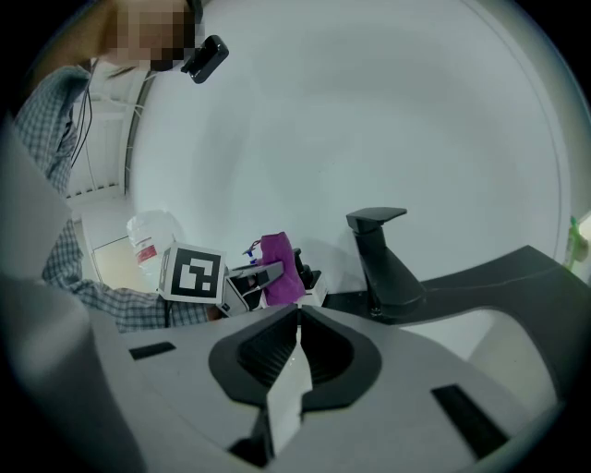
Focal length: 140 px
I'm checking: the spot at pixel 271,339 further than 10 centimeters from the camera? No
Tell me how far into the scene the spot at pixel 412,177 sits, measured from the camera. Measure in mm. 190 millimeters
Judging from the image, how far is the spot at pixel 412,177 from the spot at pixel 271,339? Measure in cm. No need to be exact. 29 centimeters
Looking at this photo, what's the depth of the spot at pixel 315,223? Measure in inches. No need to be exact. 12 inches
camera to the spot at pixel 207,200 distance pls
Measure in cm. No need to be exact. 44 centimeters
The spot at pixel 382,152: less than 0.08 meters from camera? No
